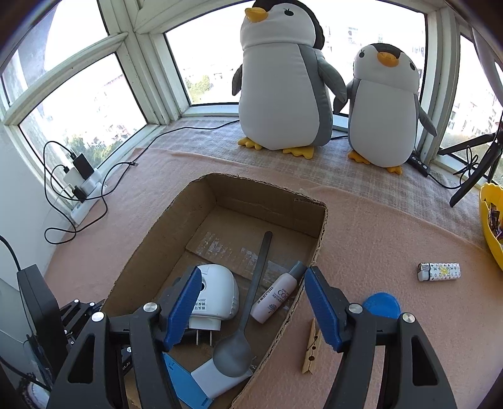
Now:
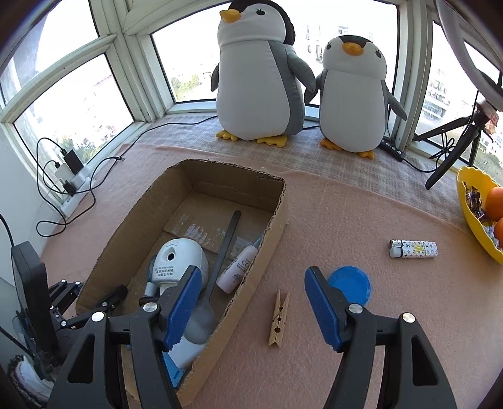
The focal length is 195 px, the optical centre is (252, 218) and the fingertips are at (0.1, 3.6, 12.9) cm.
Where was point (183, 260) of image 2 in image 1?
[214, 291]
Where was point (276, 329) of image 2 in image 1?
[310, 357]
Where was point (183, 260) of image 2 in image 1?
[215, 291]
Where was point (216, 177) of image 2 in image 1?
[245, 194]
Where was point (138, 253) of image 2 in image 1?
[158, 274]
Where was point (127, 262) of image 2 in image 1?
[147, 284]
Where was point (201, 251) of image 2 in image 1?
[232, 278]
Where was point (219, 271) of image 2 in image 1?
[253, 301]
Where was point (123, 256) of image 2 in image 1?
[142, 278]
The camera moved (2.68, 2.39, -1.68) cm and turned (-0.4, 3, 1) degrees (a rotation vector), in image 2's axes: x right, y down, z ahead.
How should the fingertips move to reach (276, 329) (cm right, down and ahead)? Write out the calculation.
Same point in image 1: (310, 357)
Lens distortion: too large to triangulate
Depth ≈ 16.7 cm
Right of the camera ≈ 2.3 cm
Down from the camera ≈ 10.7 cm
From the fingertips = (right, down, depth) - fingertips = (2.3, 10.7, 16.7) - (0.1, 3.6, 12.9) = (2.2, 7.1, 3.8) cm
Would closing now pinch that exact spot? no
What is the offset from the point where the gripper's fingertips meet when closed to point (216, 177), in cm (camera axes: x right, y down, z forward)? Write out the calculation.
Same point in image 1: (245, 194)
Lens distortion: too large to triangulate
Depth ≈ 25.3 cm
Right of the camera ≈ -4.9 cm
Down from the camera ≈ -5.5 cm
From the fingertips = (right, down, depth) - fingertips = (-4.9, -5.5, 25.3) - (0.1, 3.6, 12.9) = (-5.0, -9.1, 12.4) cm
Would closing now pinch that exact spot? no
